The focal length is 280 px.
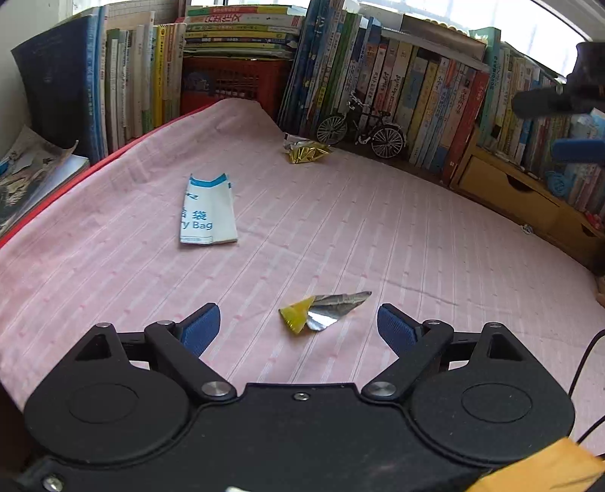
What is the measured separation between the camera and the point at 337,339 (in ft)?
0.746

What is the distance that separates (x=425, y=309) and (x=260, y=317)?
0.542 ft

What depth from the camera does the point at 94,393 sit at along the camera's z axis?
0.047 meters

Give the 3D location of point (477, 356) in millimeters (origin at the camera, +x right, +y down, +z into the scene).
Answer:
(53, 35, 67)

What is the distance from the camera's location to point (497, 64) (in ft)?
1.114

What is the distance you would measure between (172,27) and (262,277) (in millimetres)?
487

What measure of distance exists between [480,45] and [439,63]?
97 mm

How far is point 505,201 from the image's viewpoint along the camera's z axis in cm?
43.8

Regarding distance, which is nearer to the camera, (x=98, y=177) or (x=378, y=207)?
(x=98, y=177)

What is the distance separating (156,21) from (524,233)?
964mm

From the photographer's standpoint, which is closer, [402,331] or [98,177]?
[402,331]

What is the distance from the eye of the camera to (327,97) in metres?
0.480

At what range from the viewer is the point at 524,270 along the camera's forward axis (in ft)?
1.107

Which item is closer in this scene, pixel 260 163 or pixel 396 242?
pixel 396 242

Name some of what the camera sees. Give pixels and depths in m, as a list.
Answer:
- pink sheet (416, 246): 0.331 m
- crumpled gold wrapper (307, 153): 0.433 m

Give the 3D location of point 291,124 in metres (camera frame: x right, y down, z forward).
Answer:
(-0.017, -0.221, 0.519)

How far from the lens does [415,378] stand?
0.062m

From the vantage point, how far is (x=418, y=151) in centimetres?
50.4
